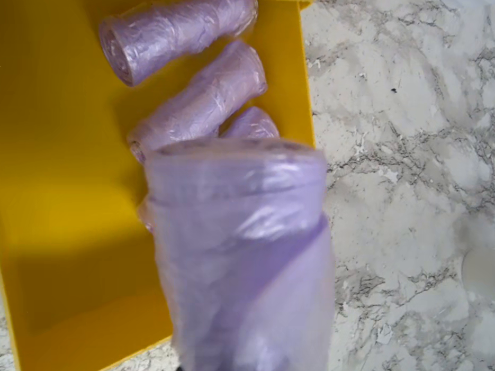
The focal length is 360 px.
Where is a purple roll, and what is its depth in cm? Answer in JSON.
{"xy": [229, 80], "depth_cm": 23.0}
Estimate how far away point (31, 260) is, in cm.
19.9
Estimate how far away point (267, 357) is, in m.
0.066
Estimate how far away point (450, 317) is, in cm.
43.5
